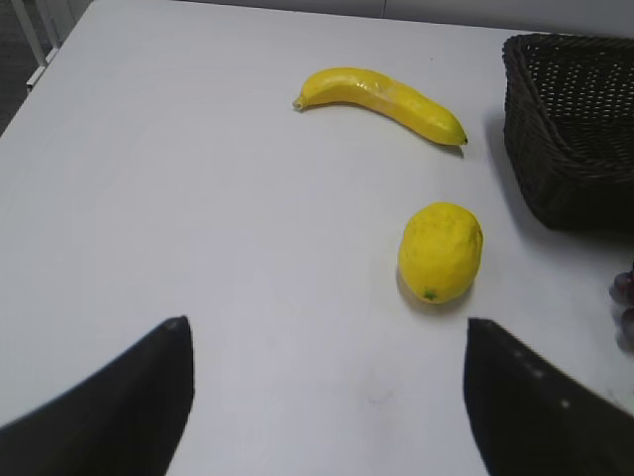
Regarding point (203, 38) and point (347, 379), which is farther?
point (203, 38)

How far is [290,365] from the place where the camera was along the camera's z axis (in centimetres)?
36.8

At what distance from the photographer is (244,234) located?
0.440 m

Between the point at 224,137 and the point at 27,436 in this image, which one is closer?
the point at 27,436

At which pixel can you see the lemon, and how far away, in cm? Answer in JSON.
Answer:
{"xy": [441, 250], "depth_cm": 36.5}

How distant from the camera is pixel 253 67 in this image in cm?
59.5

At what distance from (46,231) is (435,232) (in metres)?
0.334

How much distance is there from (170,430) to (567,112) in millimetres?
565

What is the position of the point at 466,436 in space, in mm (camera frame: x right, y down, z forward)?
(104, 150, 343)

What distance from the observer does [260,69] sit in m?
0.594

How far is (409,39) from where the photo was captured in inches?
25.85

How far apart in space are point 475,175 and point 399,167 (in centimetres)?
7.8

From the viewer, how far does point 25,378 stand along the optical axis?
35.2cm

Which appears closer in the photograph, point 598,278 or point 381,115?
point 598,278

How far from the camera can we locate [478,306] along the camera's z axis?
0.407 meters

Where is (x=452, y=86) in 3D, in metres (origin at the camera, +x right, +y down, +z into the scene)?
(0.164, -0.164, 0.593)

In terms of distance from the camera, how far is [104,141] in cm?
50.4

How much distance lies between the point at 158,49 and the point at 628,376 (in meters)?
0.595
